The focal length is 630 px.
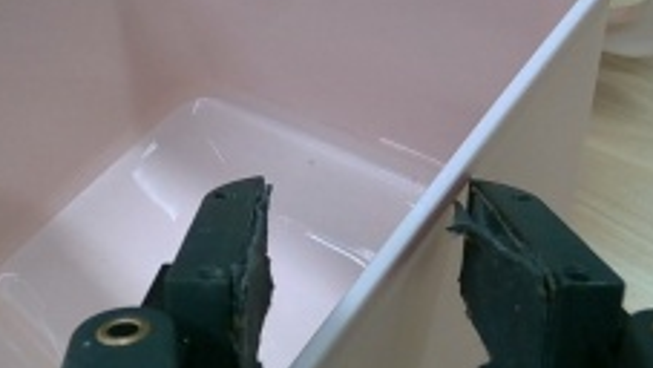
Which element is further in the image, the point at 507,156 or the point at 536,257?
the point at 507,156

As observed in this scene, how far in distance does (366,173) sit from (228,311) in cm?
19.6

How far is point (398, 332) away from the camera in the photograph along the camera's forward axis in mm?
101

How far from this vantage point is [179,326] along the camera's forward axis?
0.07 meters

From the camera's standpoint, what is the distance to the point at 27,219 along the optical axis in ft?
0.91

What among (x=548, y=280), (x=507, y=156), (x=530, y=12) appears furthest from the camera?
(x=530, y=12)

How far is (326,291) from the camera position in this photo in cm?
23.3

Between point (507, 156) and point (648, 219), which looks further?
point (648, 219)

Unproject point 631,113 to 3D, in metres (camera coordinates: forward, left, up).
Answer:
(0.264, -0.128, 0.030)

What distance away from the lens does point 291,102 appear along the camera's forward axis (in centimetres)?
28.5

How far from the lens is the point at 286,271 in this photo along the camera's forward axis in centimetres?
24.2

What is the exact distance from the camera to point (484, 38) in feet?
0.68

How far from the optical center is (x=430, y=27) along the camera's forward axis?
21.8cm

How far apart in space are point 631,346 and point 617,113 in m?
0.22

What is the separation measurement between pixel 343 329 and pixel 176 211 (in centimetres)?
19.9

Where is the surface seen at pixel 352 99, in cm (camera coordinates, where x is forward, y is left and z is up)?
(26.1, -1.1, 3.5)

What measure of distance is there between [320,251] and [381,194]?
3.6cm

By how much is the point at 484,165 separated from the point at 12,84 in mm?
222

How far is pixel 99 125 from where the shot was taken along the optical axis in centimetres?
29.1

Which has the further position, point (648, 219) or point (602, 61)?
point (602, 61)

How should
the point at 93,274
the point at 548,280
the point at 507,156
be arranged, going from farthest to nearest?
the point at 93,274 → the point at 507,156 → the point at 548,280

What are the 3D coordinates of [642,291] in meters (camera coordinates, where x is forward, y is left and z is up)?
(0.213, -0.107, -0.037)

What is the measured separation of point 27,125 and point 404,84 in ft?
0.53
